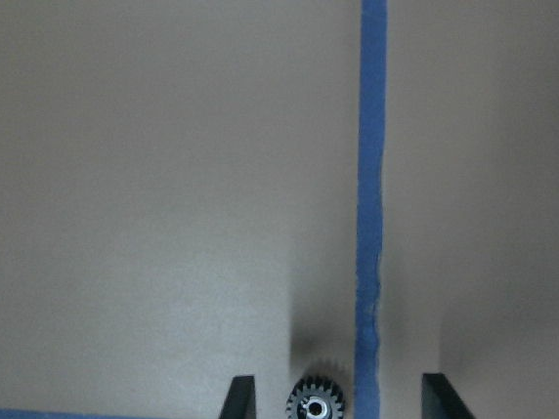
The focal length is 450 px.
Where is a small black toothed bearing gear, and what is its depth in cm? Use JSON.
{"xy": [316, 405], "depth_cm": 17.4}
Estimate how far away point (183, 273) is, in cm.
18.7
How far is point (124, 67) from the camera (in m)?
0.190
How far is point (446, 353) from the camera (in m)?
0.172
